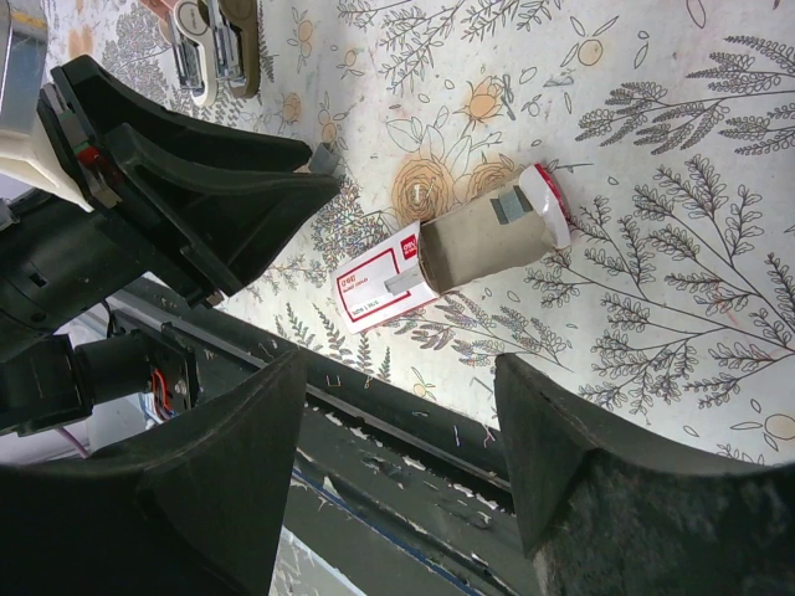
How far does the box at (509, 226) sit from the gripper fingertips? The gap is 0.093 m.
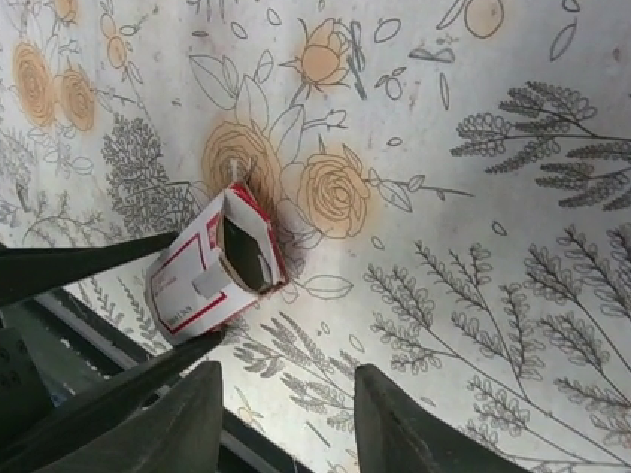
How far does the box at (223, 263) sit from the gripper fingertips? The gap is 0.057 m.
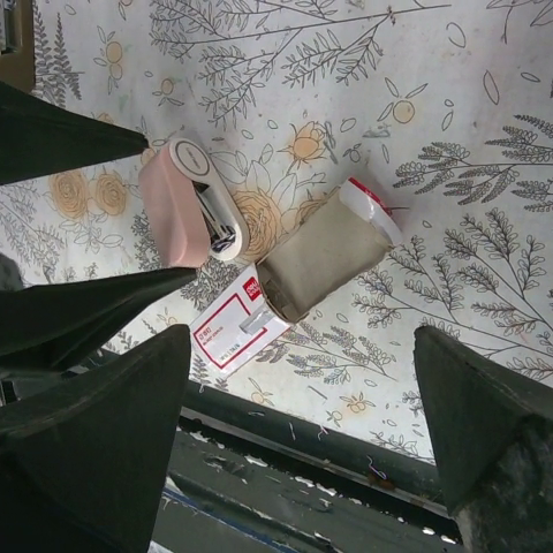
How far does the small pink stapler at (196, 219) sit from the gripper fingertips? The gap is 0.097 m.
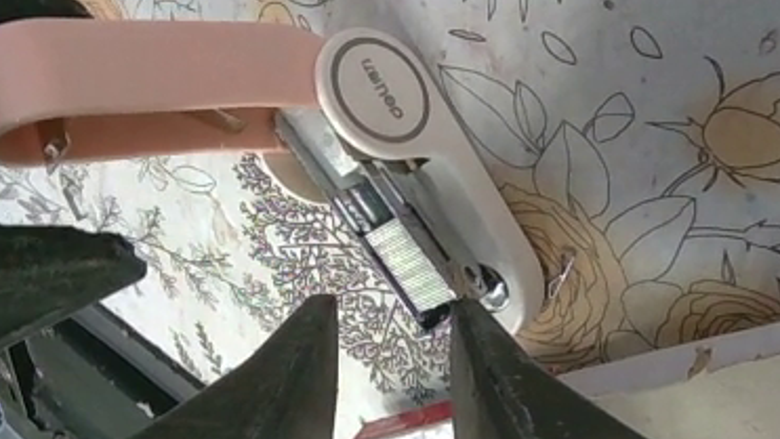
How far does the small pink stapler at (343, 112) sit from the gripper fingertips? The gap is 0.038 m.
